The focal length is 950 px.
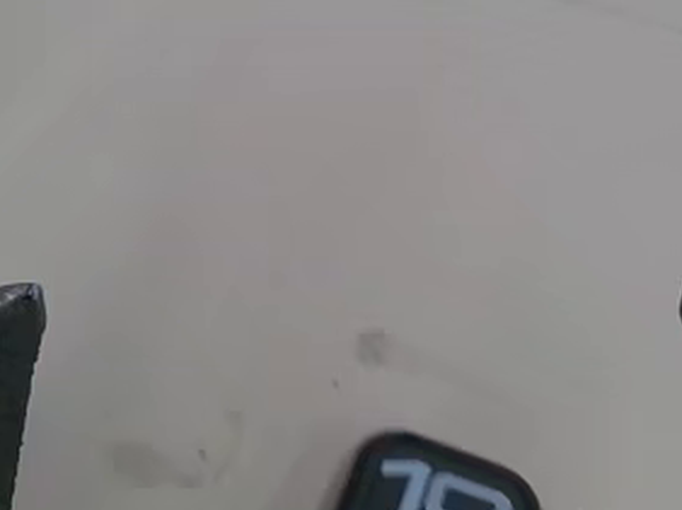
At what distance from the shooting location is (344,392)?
18.7 cm

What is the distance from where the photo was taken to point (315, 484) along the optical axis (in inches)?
6.81

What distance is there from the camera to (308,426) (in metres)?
0.18

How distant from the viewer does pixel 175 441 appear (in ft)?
0.57

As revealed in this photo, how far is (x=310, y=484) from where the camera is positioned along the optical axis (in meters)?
0.17

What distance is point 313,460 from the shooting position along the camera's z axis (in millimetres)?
176

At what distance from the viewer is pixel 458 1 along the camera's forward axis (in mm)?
282

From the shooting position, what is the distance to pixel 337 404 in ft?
0.61
